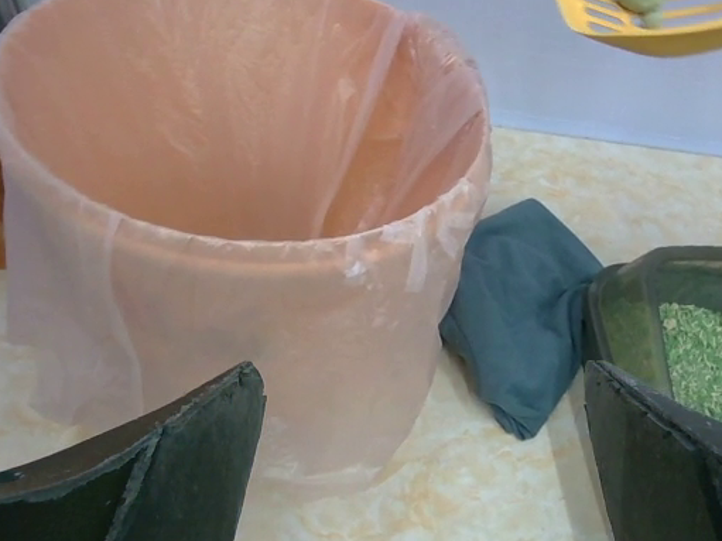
From the wrist camera view, how far is the dark blue cloth at (x=513, y=321) from the fingertips?
The gap from the gripper tips to the dark blue cloth at (x=513, y=321) is around 14.1 inches.
Along the line the hand is pointing, how far ahead of the fingertips does the yellow slotted scoop at (x=719, y=6) lie?
Along the tool axis, the yellow slotted scoop at (x=719, y=6) sits beyond the tool tip by 6.9 inches.
Sideways distance, fingertips to the yellow slotted scoop at (x=719, y=6)?
The horizontal offset in the image from the tool tip to the yellow slotted scoop at (x=719, y=6) is 5.1 inches to the right.
